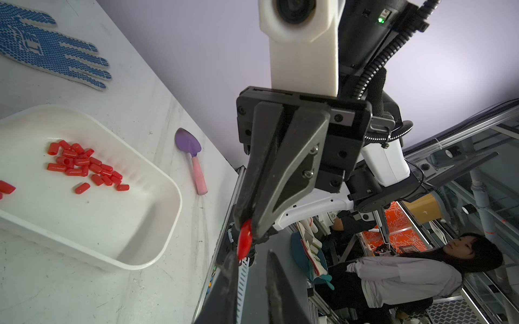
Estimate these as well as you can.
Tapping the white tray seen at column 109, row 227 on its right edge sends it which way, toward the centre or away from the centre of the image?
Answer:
Away from the centre.
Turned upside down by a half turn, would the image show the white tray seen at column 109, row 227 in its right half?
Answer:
Yes.
